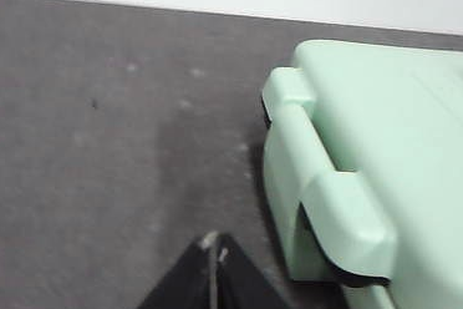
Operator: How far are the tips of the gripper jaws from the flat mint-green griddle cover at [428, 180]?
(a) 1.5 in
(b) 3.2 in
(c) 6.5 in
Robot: c
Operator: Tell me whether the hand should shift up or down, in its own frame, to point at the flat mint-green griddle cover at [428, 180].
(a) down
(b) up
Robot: a
